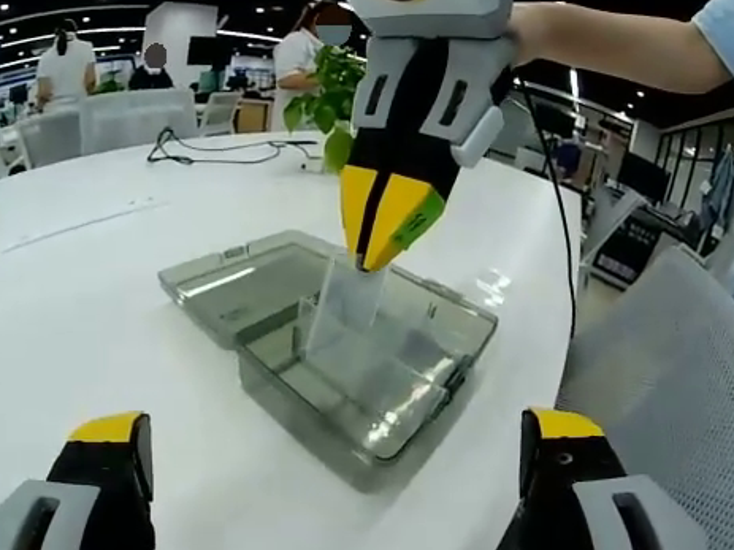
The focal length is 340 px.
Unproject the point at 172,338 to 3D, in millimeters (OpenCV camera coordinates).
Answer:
(-150, 50, 226)

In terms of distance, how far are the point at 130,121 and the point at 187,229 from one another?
0.841 meters

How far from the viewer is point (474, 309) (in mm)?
257

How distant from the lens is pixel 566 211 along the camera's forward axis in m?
0.968

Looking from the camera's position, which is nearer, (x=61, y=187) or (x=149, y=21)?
(x=61, y=187)

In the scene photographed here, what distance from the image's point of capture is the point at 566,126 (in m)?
4.319

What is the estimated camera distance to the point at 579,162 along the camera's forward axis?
4.356 meters

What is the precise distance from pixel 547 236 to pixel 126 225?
0.772 metres

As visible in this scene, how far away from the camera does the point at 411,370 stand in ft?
0.581

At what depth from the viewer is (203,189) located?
530 millimetres

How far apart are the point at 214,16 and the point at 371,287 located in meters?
6.113

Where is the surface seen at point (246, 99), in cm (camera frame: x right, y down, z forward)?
(-157.0, -237.4, 383.9)

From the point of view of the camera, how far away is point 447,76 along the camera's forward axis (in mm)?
137

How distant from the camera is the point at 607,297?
2.272 m

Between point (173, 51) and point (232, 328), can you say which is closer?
point (232, 328)

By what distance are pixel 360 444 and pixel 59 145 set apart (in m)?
1.349

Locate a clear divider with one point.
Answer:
[352, 301]

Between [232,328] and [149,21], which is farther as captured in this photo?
[149,21]
